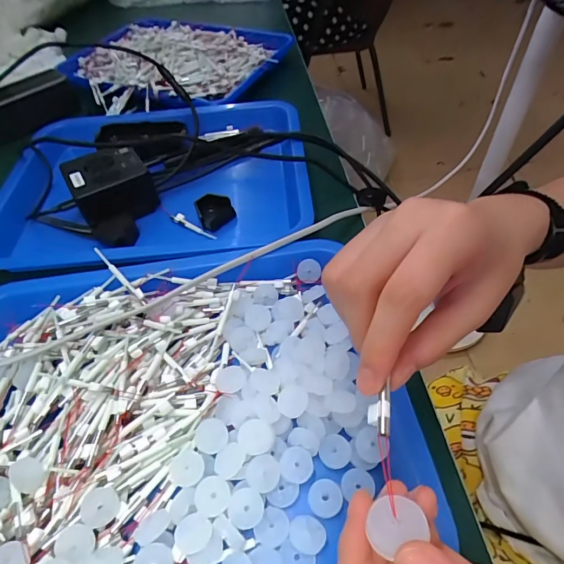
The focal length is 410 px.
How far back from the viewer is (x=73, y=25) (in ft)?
2.864

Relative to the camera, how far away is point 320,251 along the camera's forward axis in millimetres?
356

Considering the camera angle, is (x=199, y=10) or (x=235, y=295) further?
(x=199, y=10)

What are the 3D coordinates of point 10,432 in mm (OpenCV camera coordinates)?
(-188, 104, 284)

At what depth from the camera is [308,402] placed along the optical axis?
0.877 feet

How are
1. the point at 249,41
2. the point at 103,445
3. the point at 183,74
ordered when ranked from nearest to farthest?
the point at 103,445
the point at 183,74
the point at 249,41

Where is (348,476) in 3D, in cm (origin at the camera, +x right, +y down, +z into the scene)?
(4.3, 12.3, 26.1)

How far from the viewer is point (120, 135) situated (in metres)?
0.530

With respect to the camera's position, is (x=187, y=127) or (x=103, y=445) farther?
(x=187, y=127)

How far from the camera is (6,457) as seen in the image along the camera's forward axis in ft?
0.856

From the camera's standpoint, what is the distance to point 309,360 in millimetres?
293

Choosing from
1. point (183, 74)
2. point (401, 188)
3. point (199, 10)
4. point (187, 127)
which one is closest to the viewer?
point (187, 127)

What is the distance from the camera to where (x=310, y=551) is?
9.09 inches

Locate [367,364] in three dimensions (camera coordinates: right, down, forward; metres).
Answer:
(0.036, 0.034, 0.170)

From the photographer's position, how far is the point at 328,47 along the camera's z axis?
1.591 metres

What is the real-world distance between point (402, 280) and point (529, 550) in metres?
0.372

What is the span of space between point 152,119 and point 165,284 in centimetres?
27.1

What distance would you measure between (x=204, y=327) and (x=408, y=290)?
20.5 cm

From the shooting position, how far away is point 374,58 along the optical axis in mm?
2204

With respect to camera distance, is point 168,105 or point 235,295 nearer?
point 235,295

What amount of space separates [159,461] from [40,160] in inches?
15.80

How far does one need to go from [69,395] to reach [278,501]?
6.45 inches

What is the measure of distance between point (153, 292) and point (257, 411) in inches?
5.67
